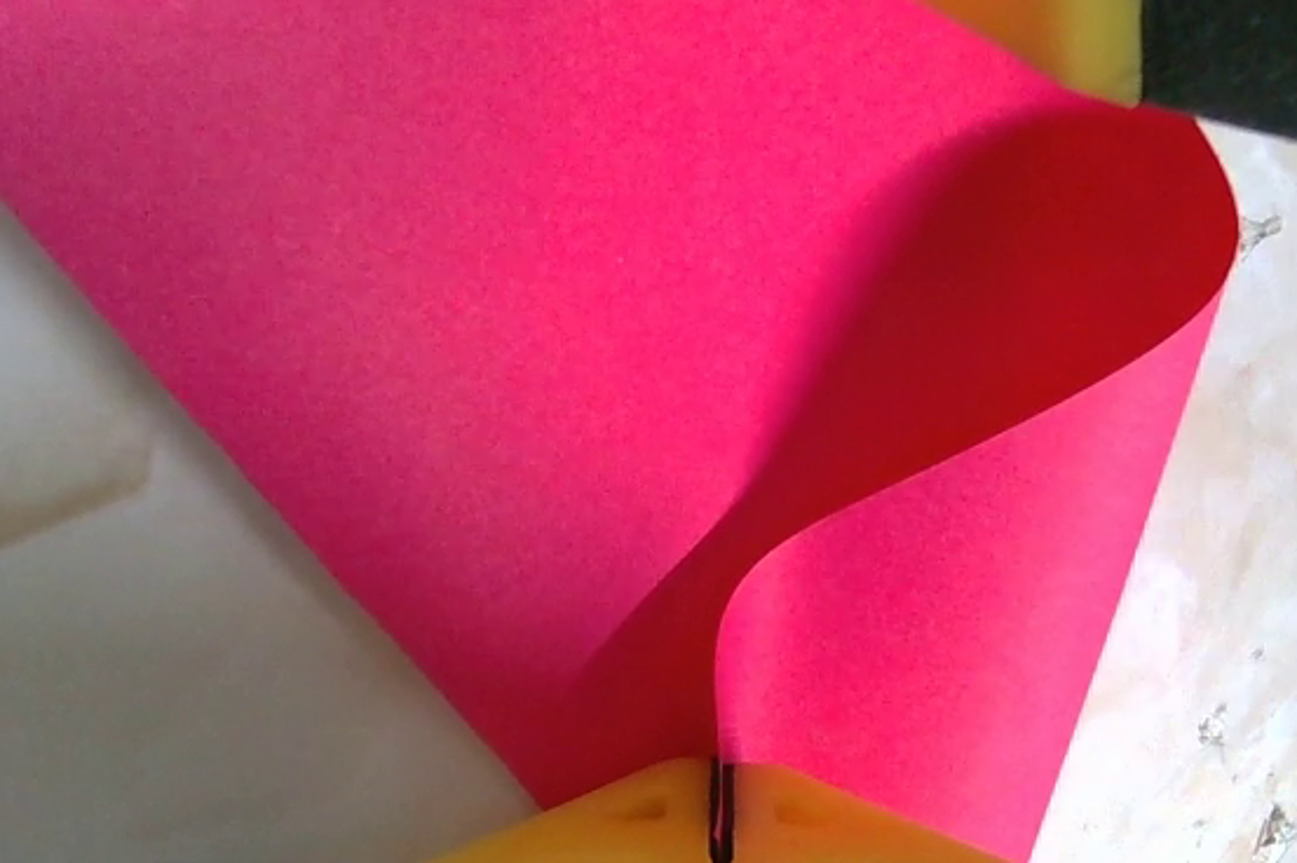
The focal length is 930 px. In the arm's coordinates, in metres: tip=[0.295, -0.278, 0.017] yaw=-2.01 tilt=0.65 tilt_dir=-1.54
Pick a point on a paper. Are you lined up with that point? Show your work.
Paper: at (568, 242)
Spot straight below the gripper: (710, 798)
Offset right in the picture ≈ -0.016 m
Offset up in the picture ≈ 0.055 m
Picture right, in the arm's axes = (cos(yaw), sin(yaw)) = (cos(-2.01), sin(-2.01)) = (-0.425, -0.905)
Picture up, in the arm's axes = (-sin(yaw), cos(yaw)) = (0.905, -0.425)
Move = offset right × picture right + offset up × picture up = -0.016 × (-0.425, -0.905) + 0.055 × (0.905, -0.425) = (0.057, -0.009) m
Goal = tip + move = (0.295, -0.278) + (0.057, -0.009) = (0.352, -0.287) m
Distance to move = √(0.057² + (-0.009)²) = 0.058 m
Lined up (within 0.02 m)? 0.058 ≥ 0.02, so no
